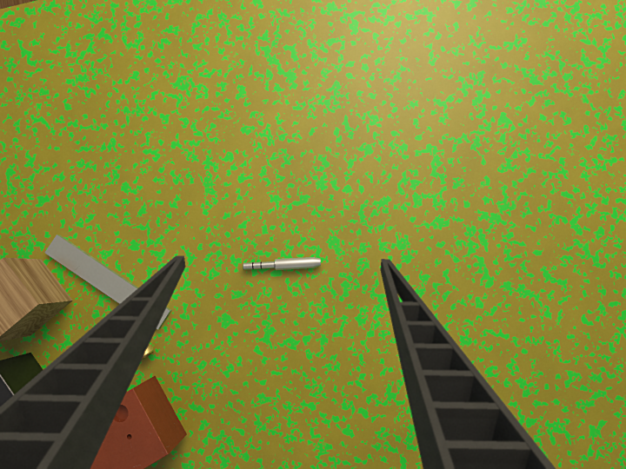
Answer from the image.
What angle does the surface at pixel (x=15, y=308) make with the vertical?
approx. 90 deg
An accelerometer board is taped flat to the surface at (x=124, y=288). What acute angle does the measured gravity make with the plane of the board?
approx. 90 deg
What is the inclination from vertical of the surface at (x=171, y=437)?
approx. 0 deg
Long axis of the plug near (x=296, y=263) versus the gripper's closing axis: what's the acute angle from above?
approx. 4 deg
